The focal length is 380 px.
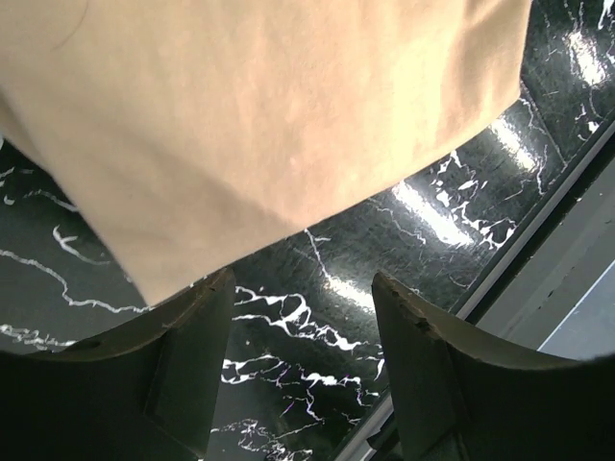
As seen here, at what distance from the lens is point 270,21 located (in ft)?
0.44

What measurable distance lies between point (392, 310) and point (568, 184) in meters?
0.27

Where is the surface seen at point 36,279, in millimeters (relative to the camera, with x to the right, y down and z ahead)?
(-124, 20, 168)

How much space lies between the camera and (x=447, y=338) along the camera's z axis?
83 millimetres

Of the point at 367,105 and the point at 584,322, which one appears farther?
the point at 584,322

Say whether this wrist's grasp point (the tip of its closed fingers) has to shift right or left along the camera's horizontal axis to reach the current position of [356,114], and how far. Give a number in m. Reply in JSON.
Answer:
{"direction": "right", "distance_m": 0.022}

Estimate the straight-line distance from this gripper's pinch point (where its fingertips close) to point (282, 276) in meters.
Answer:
0.08

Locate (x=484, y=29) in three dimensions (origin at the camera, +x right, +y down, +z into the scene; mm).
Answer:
(81, -95, 171)

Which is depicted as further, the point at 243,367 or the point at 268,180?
the point at 243,367

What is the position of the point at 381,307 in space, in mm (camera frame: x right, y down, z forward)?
(27, 28, 141)

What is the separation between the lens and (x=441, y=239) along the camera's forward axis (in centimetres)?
26.8

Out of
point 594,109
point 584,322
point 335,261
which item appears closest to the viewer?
point 335,261

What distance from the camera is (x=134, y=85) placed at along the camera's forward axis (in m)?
0.12

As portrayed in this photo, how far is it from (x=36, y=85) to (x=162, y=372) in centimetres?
9.6

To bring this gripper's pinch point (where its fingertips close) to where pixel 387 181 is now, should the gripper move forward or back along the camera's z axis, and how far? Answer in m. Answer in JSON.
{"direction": "forward", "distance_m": 0.033}

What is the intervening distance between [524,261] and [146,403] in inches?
13.19

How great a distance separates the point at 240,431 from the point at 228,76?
0.24 m

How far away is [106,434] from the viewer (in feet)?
0.20

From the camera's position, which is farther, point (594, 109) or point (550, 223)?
point (550, 223)

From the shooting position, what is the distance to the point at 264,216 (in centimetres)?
16.8

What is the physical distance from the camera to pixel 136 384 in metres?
0.07

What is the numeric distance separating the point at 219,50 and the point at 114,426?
4.73 inches

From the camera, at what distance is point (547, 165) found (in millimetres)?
282

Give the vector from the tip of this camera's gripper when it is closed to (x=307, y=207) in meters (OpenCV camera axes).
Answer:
(0.001, -0.031, 0.024)

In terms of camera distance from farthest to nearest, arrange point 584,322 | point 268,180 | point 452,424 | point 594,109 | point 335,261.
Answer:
point 584,322
point 594,109
point 335,261
point 268,180
point 452,424

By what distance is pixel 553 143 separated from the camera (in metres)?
0.27

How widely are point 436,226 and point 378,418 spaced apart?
0.19 meters
